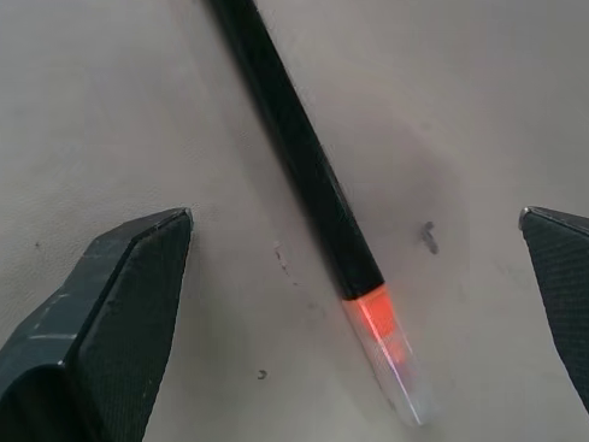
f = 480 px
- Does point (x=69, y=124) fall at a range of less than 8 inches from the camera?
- yes
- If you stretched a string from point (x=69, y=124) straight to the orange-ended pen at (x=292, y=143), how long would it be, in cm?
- approximately 5 centimeters
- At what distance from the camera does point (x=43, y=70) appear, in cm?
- approximately 10 centimeters
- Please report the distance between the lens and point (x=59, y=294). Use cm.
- approximately 7 centimeters
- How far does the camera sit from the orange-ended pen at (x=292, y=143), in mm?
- approximately 108 millimeters
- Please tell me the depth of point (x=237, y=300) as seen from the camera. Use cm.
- approximately 11 centimeters
